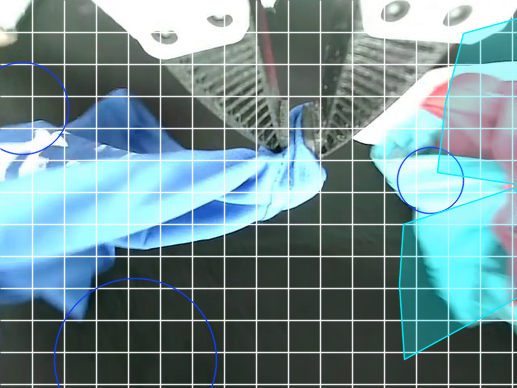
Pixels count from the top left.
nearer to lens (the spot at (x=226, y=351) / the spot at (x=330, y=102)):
spot at (x=330, y=102)
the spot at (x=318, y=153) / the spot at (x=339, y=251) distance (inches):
8.6
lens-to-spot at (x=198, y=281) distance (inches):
12.4
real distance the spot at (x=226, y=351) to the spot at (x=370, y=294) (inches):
5.5
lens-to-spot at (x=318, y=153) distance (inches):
5.2
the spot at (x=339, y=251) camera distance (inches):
13.1
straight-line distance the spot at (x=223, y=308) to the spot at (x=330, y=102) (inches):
9.9
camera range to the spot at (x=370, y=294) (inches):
13.2
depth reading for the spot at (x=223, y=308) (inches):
12.5
